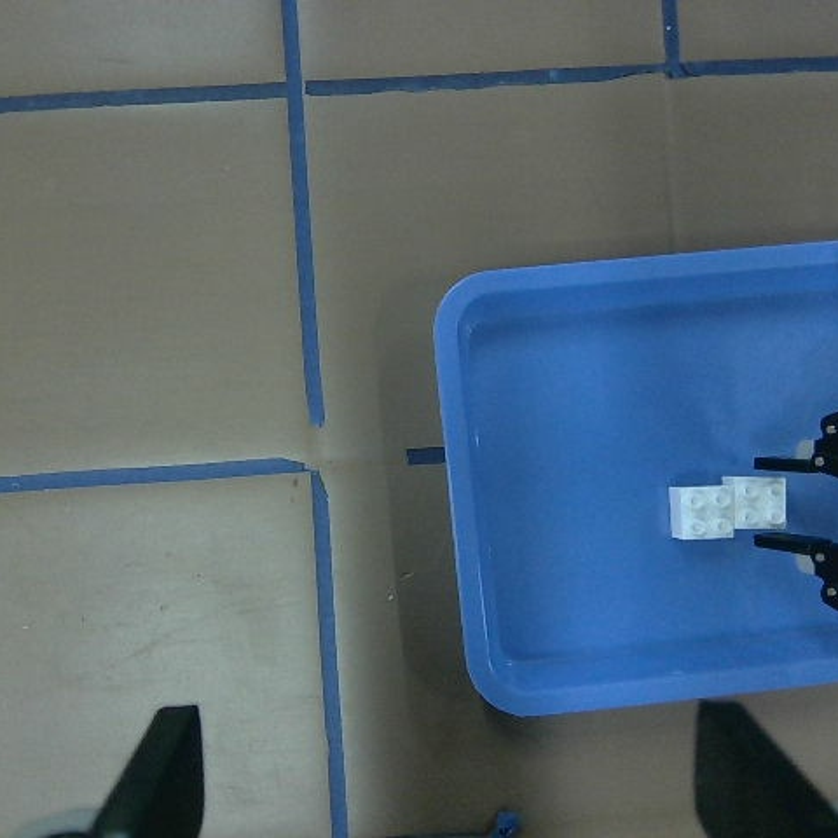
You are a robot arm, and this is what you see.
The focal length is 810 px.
[request] Of the two sideways gaps around the block at (702, 510), is the gap to the left border the larger one?
[reply] yes
[request] If the robot turned its wrist camera as little as possible so that the block at (702, 510) just slipped out of view, would it turn right or left?
[reply] left
[request] If something struck the tray at (604, 384) on its left as seen in the photo, would the tray at (604, 384) move toward the middle or the edge of the frame?
[reply] the edge
